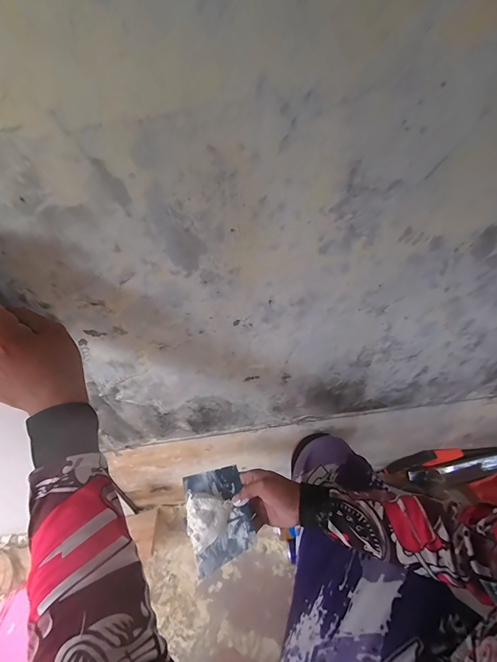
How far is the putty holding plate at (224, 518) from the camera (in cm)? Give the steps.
Edges: (187, 476), (212, 575)
True size ≈ 16.6 cm
Size in the image = sqrt((212 - 187)^2 + (575 - 476)^2) = 102 px
Focal length ≈ 310 px
Distance from the camera = focal length * true size / size in the image = 310 * 16.6 / 102 = 50.5 cm
